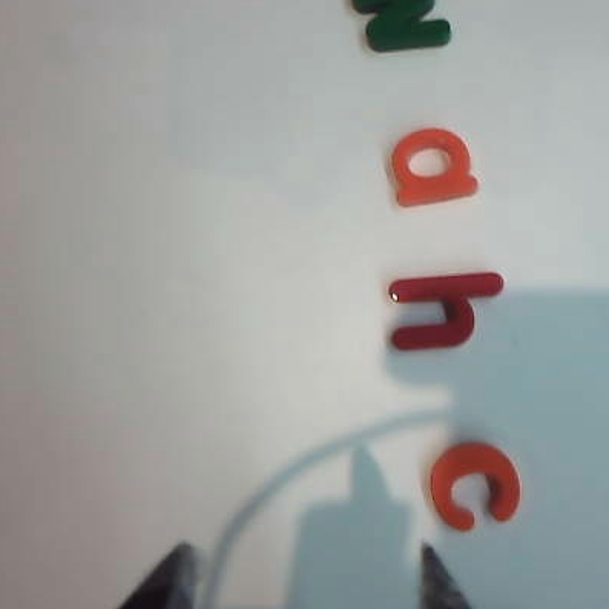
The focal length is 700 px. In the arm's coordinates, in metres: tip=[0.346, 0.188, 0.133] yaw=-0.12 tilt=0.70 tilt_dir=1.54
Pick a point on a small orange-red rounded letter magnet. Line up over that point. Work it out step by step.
Small orange-red rounded letter magnet: pixel (456, 183)
Going straight down, the gripper lands at: (367, 473)
Offset right in the picture ≈ 0.024 m
Offset up in the picture ≈ 0.083 m
Picture right, in the arm's axes = (cos(yaw), sin(yaw)) = (cos(-0.12), sin(-0.12)) = (0.993, -0.120)
Picture up, in the arm's axes = (-sin(yaw), cos(yaw)) = (0.120, 0.993)
Move = offset right · picture right + offset up · picture up = 0.024 · (0.993, -0.120) + 0.083 · (0.120, 0.993) = (0.034, 0.080) m
New position = tip + move = (0.346, 0.188) + (0.034, 0.080) = (0.380, 0.268) m
Length of the move = √(0.034² + 0.080²) = 0.087 m
Already lined up (within 0.02 m)? 0.087 ≥ 0.02, so no
